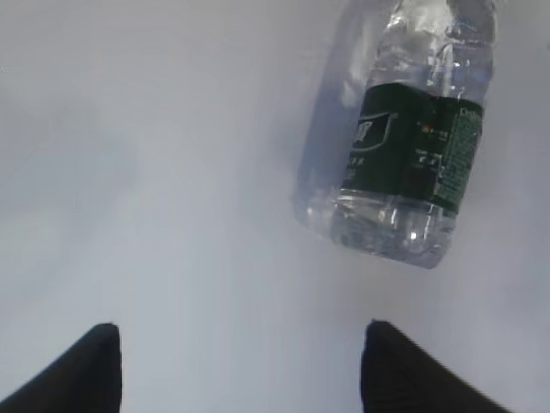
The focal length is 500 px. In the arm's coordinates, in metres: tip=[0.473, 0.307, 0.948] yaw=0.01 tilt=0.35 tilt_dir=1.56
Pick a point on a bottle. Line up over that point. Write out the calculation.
Bottle: at (398, 197)
Spot straight below the gripper: (234, 276)
Offset right in the image ~ 0.077 m
Offset up in the image ~ 0.045 m
Image right, in the arm's axes = (cos(yaw), sin(yaw)) = (cos(0.01), sin(0.01)) = (1.000, 0.010)
Image up, in the arm's axes = (-sin(yaw), cos(yaw)) = (-0.010, 1.000)
Move = offset right * image right + offset up * image up = 0.077 * (1.000, 0.010) + 0.045 * (-0.010, 1.000) = (0.077, 0.046) m
Target = tip + move = (0.473, 0.307) + (0.077, 0.046) = (0.550, 0.353) m
Distance to move = sqrt(0.077**2 + 0.046**2) = 0.090 m
Lined up before the move (within 0.02 m)? 0.090 >= 0.02, so no
